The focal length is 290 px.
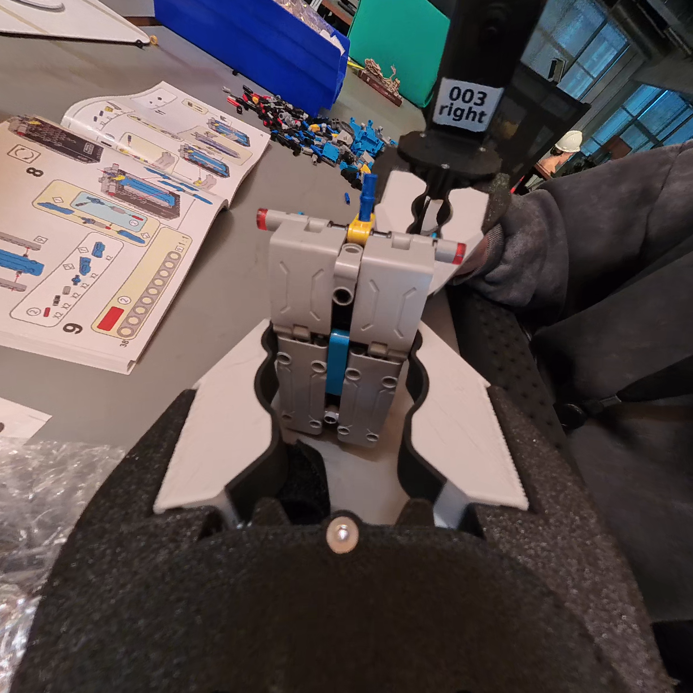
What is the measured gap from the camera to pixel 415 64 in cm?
116.1

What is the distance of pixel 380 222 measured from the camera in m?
0.165

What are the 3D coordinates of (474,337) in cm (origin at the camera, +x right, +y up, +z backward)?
(13.6, 1.0, -30.8)

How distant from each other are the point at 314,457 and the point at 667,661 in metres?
0.308

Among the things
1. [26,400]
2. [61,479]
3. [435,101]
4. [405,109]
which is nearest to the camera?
[61,479]

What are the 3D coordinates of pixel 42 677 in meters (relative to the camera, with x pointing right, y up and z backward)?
(-0.042, -0.046, -0.040)

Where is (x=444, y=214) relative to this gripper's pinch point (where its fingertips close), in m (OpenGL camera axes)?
(0.061, 0.068, -0.029)

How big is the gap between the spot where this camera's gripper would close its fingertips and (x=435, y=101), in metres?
0.174

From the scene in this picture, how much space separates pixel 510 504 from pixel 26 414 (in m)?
0.182

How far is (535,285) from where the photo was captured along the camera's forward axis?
35.0cm

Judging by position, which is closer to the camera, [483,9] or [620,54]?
[483,9]

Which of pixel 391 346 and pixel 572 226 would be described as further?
pixel 572 226

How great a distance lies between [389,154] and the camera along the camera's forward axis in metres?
0.203

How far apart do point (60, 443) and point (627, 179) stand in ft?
1.644

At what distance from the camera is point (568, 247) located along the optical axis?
342mm

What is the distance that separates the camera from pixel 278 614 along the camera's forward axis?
0.043 metres

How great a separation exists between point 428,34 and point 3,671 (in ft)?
5.473

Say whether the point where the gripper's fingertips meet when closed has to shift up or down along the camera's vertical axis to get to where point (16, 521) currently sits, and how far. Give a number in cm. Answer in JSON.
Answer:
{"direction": "down", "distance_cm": 6.4}

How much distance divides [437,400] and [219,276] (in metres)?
0.190

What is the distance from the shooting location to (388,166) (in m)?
0.194

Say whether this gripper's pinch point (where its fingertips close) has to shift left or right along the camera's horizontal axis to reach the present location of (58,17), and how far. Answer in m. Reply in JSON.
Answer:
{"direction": "left", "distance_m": 0.308}

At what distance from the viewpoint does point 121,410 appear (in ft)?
0.460

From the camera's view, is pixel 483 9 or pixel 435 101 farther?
pixel 435 101

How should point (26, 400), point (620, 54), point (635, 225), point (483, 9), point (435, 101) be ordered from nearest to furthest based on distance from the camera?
point (26, 400) → point (483, 9) → point (435, 101) → point (635, 225) → point (620, 54)

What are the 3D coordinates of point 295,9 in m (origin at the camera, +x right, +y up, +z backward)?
(-0.085, 0.561, -0.484)

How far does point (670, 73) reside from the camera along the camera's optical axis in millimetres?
4206

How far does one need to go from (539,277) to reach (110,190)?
16.55 inches
